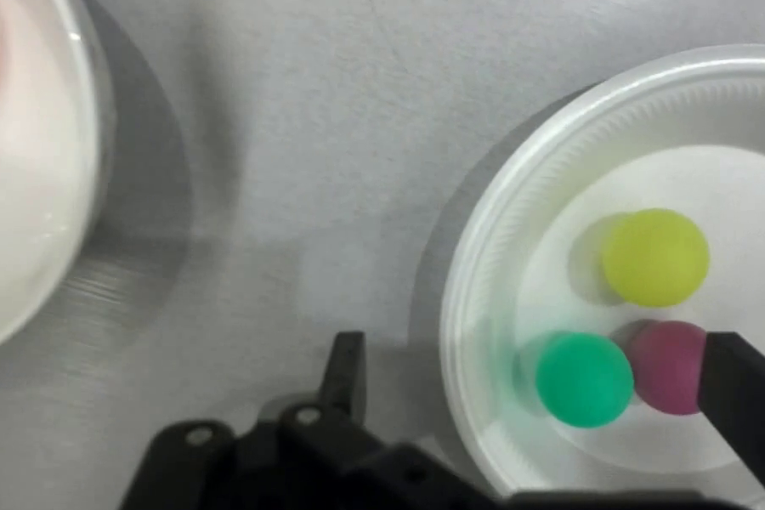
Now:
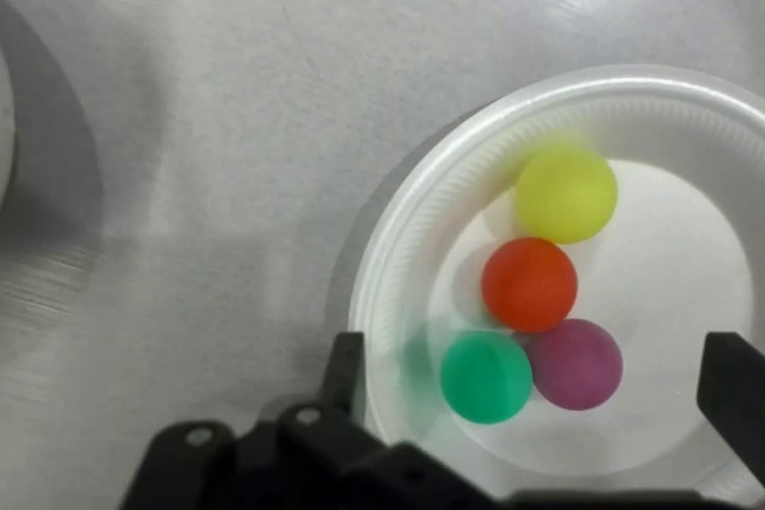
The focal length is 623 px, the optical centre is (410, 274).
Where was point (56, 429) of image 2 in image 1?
[142, 428]
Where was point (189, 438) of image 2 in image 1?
on the gripper
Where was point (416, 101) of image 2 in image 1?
[502, 90]
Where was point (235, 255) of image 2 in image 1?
[318, 252]
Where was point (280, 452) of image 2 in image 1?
on the gripper
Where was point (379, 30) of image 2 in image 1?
[466, 18]
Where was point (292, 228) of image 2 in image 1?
[376, 223]
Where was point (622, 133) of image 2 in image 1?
[721, 117]
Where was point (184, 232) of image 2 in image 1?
[269, 229]
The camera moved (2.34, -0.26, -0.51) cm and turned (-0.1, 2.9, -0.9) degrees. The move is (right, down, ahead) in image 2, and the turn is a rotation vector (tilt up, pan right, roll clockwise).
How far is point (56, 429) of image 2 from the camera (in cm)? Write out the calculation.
Same point in image 1: (142, 428)
Lens distortion: small
Corrected for the turn = (142, 428) rotated by (0.1, -2.9, 0.9) degrees = (101, 426)
Disparity in x = 101 - 56 = 45 px
Pixels from centre = 101 - 410 = -309 px
Depth = (focal length * move right - pixels from centre * move ahead) / disparity = (623 * 2.34 - (-309) * (-0.51)) / 45 = (1457.82 - 157.59) / 45 = 1300.23 / 45 = 28.9 cm
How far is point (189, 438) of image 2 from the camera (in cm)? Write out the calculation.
Same point in image 1: it moves with the camera, so can't triangulate
Depth: about 10.6 cm
